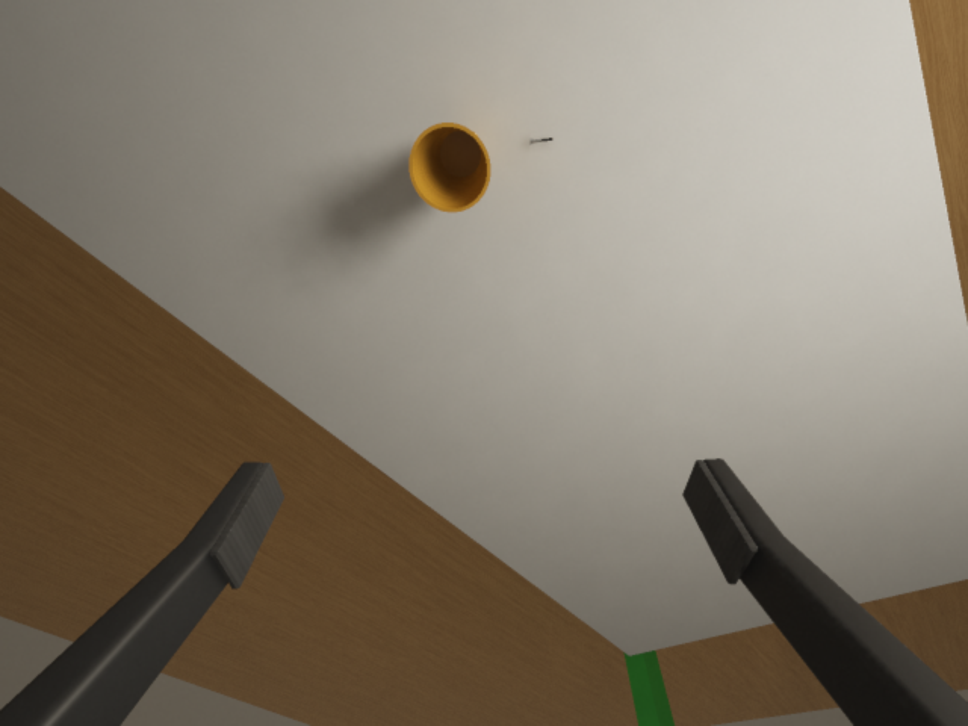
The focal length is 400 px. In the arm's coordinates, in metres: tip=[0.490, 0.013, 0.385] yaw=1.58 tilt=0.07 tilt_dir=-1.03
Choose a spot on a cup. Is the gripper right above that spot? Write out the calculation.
Cup: at (449, 167)
Going straight down, the gripper lands at: (502, 184)
Offset right in the image ~ -0.054 m
Offset up in the image ~ 0.016 m
Image right, in the arm's axes = (cos(yaw), sin(yaw)) = (cos(1.58), sin(1.58)) = (-0.009, 1.000)
Image up, in the arm's axes = (-sin(yaw), cos(yaw)) = (-1.000, -0.009)
Move = offset right * image right + offset up * image up = -0.054 * (-0.009, 1.000) + 0.016 * (-1.000, -0.009) = (-0.016, -0.054) m
Target = tip + move = (0.490, 0.013) + (-0.016, -0.054) = (0.474, -0.041) m
Distance to move = sqrt((-0.016)**2 + (-0.054)**2) = 0.056 m
Lined up (within 0.02 m)? 0.056 >= 0.02, so no
